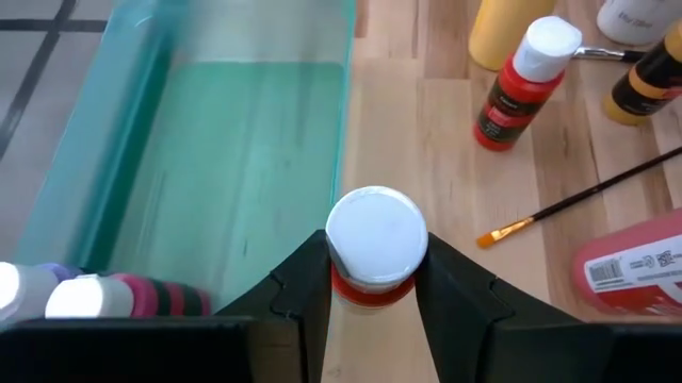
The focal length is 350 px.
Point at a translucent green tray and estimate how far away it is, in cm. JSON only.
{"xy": [257, 160], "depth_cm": 27.8}
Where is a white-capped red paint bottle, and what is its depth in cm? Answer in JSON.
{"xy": [373, 239], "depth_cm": 8.8}
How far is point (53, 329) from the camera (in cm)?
3.4
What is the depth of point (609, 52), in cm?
27.8
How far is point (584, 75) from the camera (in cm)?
27.9
